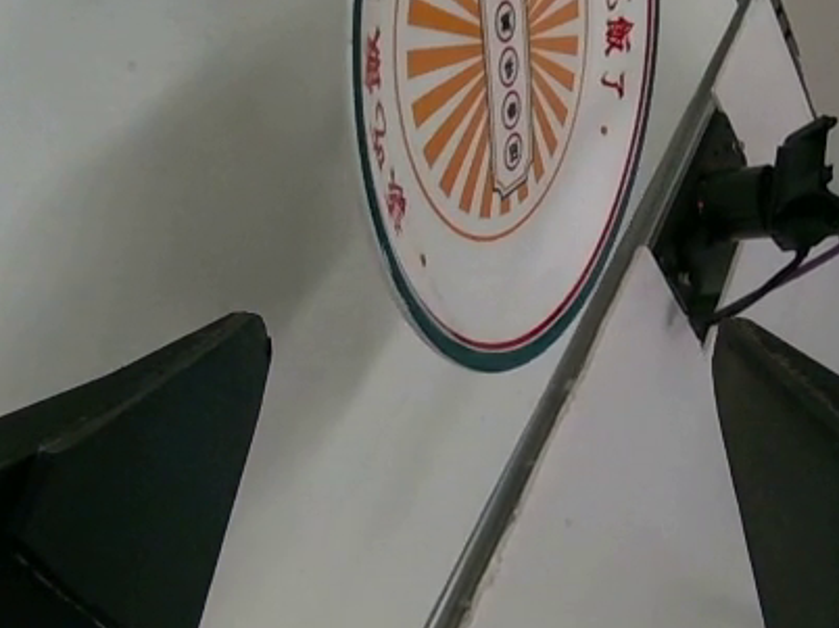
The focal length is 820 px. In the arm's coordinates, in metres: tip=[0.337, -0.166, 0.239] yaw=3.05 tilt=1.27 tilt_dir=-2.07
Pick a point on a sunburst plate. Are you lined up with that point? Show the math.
Sunburst plate: pixel (499, 49)
Going straight down, the gripper lands at: (8, 359)
Gap right in the picture ~ 0.050 m
Gap up in the picture ~ 0.082 m
Picture right, in the arm's axes = (cos(yaw), sin(yaw)) = (cos(3.05), sin(3.05)) = (-0.996, 0.091)
Picture up, in the arm's axes = (-sin(yaw), cos(yaw)) = (-0.091, -0.996)
Move = gap right * picture right + gap up * picture up = 0.050 * (-0.996, 0.091) + 0.082 * (-0.091, -0.996) = (-0.057, -0.077) m
Target = tip + move = (0.337, -0.166) + (-0.057, -0.077) = (0.280, -0.243) m
Distance to move = sqrt((-0.057)**2 + (-0.077)**2) = 0.096 m
Lined up (within 0.02 m)? 0.096 >= 0.02, so no
